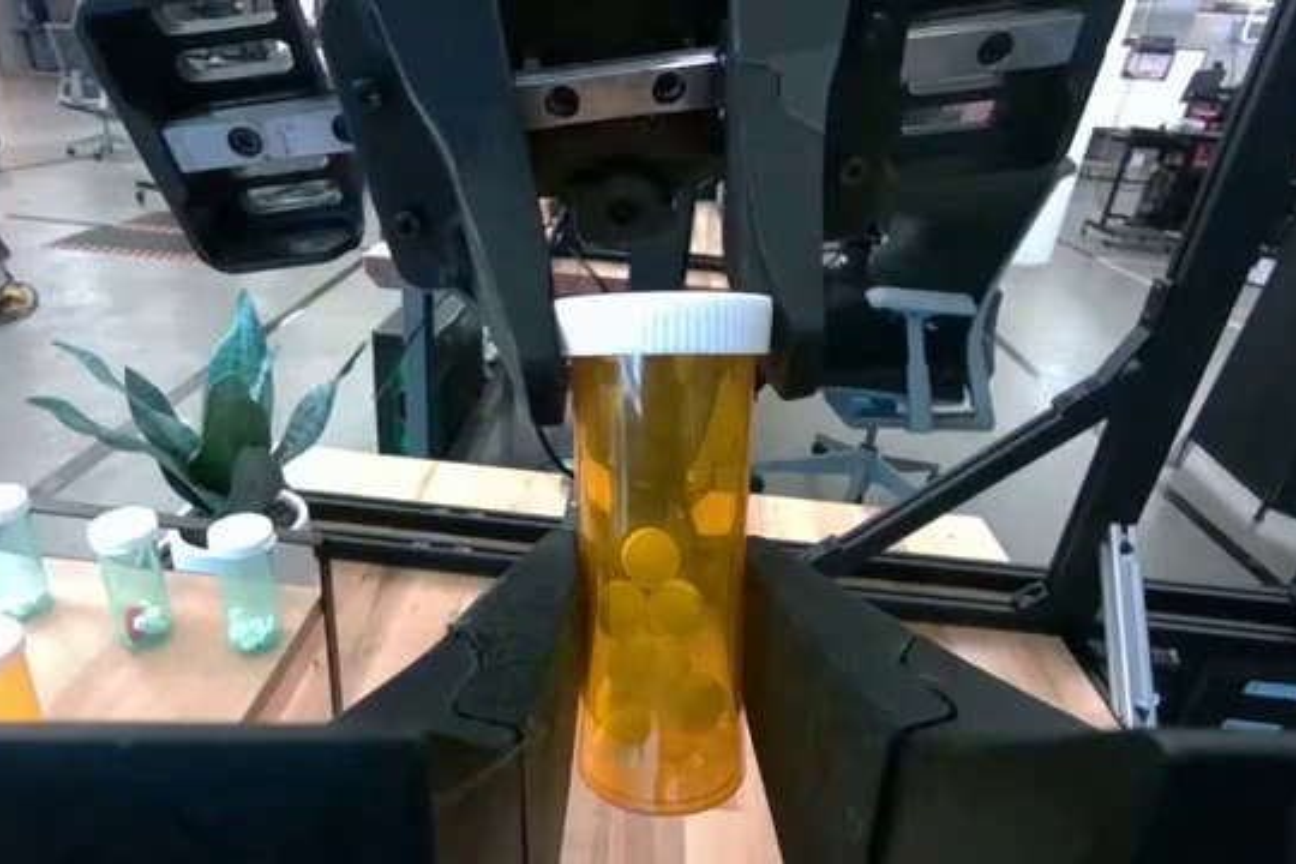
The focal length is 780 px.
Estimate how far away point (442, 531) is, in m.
0.70
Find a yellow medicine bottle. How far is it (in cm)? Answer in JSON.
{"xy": [666, 346], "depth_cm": 8.9}
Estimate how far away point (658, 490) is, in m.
0.09
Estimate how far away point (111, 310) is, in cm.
351.9
